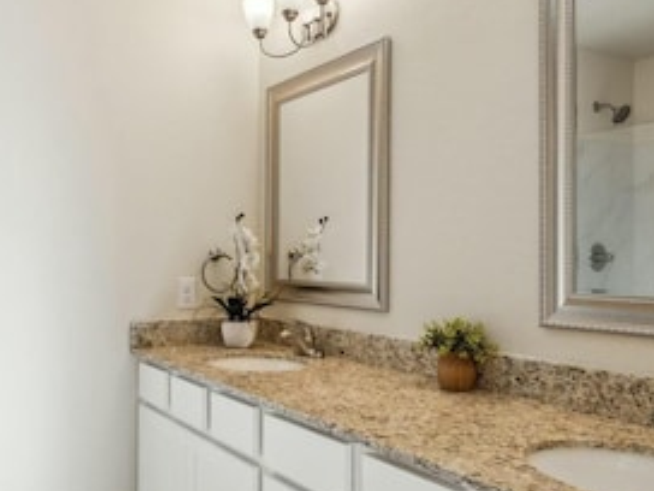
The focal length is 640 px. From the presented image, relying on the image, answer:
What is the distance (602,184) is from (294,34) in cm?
143

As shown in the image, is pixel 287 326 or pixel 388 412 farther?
pixel 287 326

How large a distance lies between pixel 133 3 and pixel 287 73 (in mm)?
672

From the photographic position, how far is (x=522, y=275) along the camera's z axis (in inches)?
68.4

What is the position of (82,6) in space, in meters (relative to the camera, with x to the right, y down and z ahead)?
(-0.95, -0.91, 2.38)

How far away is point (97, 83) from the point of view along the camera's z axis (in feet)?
7.86

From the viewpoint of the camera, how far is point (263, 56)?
9.19 feet

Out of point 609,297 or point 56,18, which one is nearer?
point 609,297

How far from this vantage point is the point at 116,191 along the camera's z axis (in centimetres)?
243

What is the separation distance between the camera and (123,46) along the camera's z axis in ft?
8.10

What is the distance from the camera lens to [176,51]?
102 inches

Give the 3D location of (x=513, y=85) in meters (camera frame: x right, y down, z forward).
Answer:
(0.47, -0.42, 1.77)

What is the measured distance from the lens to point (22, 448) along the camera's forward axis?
2194mm

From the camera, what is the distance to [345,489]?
1.38m

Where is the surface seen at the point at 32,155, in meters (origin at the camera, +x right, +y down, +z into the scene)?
(-1.09, -0.33, 2.24)

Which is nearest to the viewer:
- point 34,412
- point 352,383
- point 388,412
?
point 388,412

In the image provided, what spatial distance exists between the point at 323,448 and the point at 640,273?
2.60 ft

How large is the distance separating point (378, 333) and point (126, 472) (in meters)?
1.15

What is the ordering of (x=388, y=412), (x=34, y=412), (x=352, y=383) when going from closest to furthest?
1. (x=388, y=412)
2. (x=352, y=383)
3. (x=34, y=412)

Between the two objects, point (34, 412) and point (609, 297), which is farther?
point (34, 412)

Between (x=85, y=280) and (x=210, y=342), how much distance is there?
23.0 inches

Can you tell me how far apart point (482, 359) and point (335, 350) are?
0.69 metres

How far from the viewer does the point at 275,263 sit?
2.71 meters
